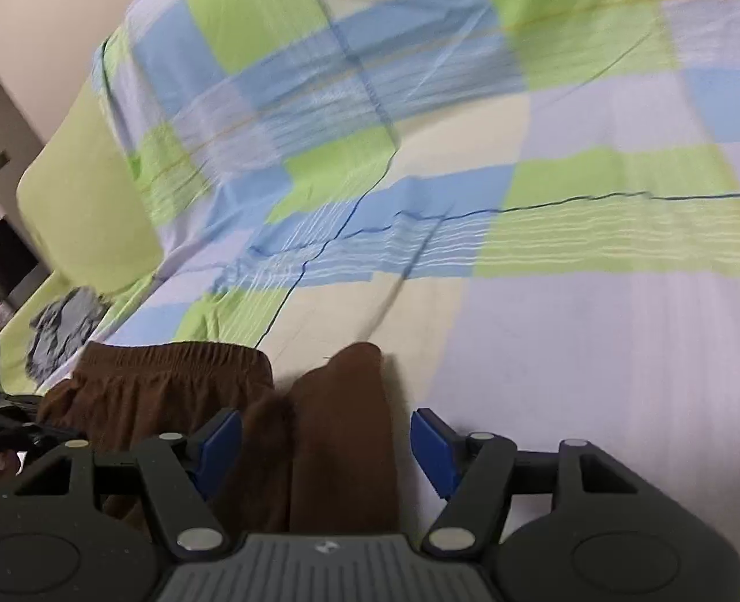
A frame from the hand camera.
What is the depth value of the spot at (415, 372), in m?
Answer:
About 0.23 meters
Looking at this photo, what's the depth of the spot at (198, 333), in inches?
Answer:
About 15 inches
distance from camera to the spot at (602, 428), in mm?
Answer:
About 151 millimeters
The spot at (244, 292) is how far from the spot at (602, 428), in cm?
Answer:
About 33 centimeters
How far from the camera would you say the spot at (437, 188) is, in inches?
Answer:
About 15 inches
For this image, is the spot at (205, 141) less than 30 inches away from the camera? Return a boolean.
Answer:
True
